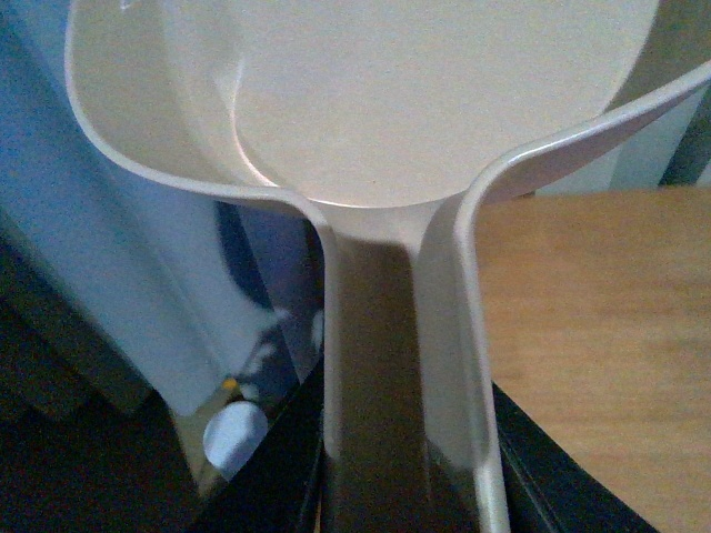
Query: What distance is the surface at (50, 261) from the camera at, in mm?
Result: 584
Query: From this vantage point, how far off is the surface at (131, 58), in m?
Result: 0.167
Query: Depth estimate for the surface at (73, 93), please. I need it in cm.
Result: 13.3
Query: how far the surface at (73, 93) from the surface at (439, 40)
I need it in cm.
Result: 12.5
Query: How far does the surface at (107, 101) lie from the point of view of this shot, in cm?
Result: 14.5
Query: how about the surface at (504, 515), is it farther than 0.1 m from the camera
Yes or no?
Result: no
